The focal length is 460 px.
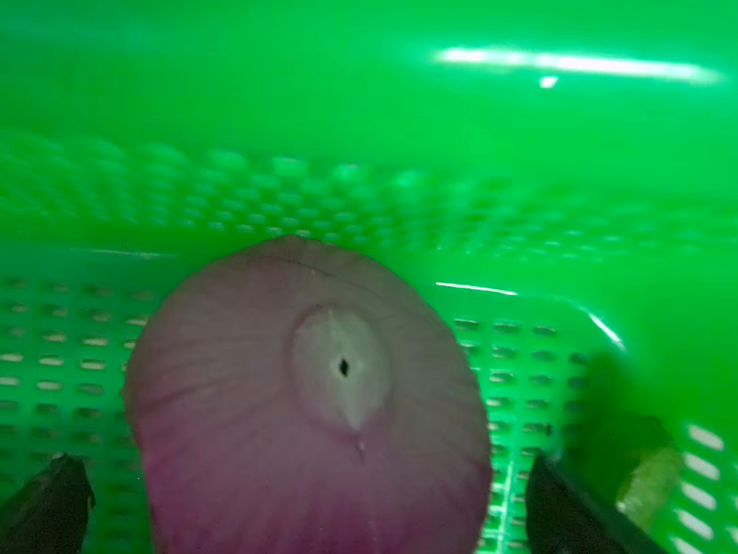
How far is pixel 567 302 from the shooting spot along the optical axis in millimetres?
144

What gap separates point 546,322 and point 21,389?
152 millimetres

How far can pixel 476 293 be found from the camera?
0.457ft

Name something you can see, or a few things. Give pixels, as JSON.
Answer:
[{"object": "purple onion", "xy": [313, 438]}]

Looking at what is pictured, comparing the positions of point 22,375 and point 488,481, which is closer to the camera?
point 488,481

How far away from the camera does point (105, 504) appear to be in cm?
13.1

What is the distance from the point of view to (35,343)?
120 millimetres

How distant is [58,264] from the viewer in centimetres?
11.8

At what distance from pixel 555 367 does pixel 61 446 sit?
14.5cm

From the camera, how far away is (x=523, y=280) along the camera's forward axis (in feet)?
0.45

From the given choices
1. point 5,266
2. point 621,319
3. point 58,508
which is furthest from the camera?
point 621,319

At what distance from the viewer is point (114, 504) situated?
0.431 feet

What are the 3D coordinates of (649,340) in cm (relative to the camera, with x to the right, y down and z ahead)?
(7.5, 1.5, 14.1)

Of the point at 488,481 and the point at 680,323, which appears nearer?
the point at 488,481

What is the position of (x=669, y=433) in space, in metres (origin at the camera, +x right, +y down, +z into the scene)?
(0.078, 0.038, 0.140)

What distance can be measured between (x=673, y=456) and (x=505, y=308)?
5.1 cm

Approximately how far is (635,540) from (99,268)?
0.420 feet

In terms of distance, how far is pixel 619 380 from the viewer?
0.487ft
